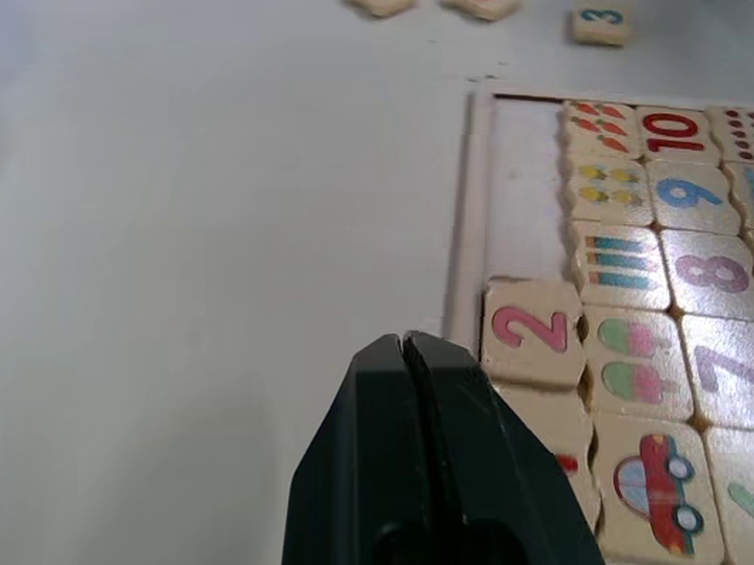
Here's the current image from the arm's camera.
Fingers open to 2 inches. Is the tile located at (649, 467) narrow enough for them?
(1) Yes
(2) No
(1)
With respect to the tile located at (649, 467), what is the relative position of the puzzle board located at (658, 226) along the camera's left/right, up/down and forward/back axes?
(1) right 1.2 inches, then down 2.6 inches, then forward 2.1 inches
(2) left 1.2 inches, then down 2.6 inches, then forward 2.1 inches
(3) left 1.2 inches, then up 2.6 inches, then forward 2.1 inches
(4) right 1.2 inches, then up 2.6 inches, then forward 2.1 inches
(4)
